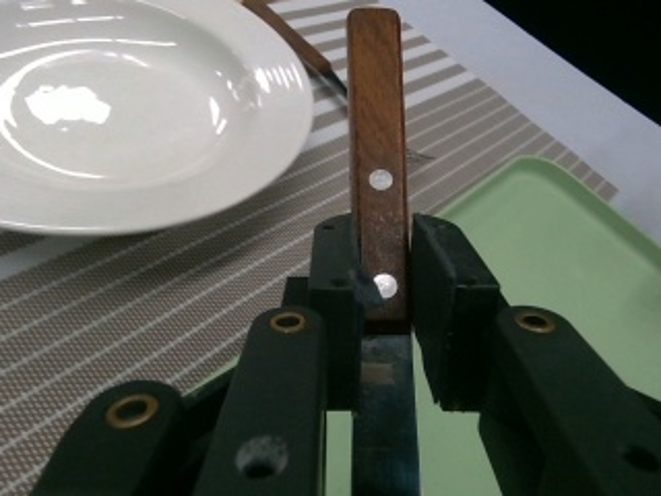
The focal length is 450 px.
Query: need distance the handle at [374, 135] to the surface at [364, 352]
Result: ~1.9 in
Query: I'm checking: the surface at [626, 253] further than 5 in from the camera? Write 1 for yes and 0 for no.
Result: 1
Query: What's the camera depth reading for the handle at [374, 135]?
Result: ~4.0 in
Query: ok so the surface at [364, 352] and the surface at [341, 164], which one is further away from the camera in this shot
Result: The surface at [341, 164]
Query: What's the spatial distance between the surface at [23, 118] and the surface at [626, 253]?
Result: ~14.8 in
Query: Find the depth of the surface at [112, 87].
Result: ~10.1 in
